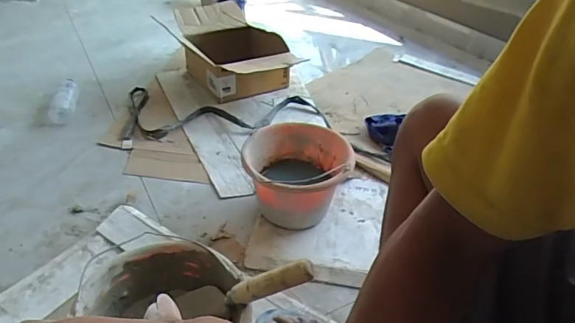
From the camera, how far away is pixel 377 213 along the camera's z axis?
3.295ft

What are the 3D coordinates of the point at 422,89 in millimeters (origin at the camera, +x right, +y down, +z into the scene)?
(497, -264, 1578)

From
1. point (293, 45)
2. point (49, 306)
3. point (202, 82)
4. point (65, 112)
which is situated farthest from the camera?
point (293, 45)

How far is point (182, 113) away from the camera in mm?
1342

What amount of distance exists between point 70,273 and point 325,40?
1616mm

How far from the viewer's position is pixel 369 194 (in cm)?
106.7

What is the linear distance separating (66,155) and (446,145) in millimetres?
1090

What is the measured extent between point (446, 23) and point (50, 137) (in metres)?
1.830

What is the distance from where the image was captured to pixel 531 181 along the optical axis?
0.259m

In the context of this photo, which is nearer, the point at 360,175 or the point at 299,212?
the point at 299,212

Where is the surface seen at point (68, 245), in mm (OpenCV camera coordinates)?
(-457, 174, 895)

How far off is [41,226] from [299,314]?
1.963ft

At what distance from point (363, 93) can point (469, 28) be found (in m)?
0.848

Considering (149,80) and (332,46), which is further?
(332,46)

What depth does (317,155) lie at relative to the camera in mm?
1032

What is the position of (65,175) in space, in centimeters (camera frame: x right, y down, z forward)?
(-55.0, 3.4, 106.6)

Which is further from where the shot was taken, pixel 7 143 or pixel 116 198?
pixel 7 143

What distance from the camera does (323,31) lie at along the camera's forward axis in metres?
2.162

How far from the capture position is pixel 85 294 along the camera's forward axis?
1.973 feet

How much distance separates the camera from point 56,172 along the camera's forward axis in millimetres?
1080

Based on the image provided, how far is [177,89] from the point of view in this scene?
1483 millimetres

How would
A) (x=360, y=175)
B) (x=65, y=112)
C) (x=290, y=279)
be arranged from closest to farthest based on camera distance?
(x=290, y=279), (x=360, y=175), (x=65, y=112)

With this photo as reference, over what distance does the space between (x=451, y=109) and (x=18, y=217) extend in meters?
0.920
